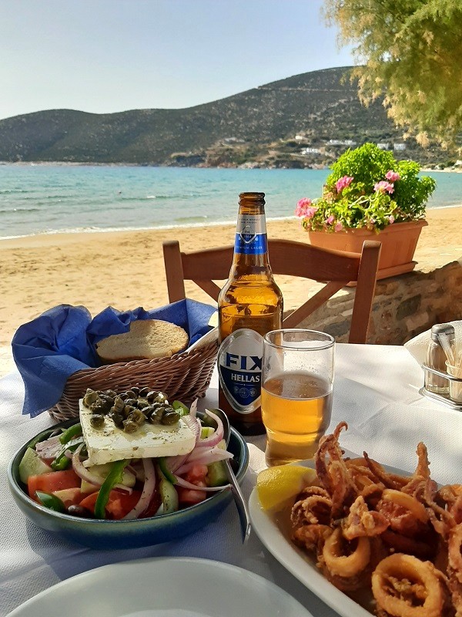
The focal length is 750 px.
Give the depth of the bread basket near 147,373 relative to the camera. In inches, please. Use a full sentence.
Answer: The bread basket near 147,373 lies at roughly 31.3 inches from the camera.
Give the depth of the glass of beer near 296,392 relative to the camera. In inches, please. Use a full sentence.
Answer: The glass of beer near 296,392 lies at roughly 28.9 inches from the camera.
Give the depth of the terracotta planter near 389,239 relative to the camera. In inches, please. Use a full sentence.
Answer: The terracotta planter near 389,239 lies at roughly 88.3 inches from the camera.
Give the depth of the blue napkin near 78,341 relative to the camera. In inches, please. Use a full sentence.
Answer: The blue napkin near 78,341 lies at roughly 37.0 inches from the camera.
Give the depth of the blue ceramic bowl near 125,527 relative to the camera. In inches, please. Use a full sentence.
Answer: The blue ceramic bowl near 125,527 lies at roughly 24.1 inches from the camera.
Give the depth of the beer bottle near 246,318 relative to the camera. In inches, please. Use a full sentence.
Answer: The beer bottle near 246,318 lies at roughly 34.4 inches from the camera.
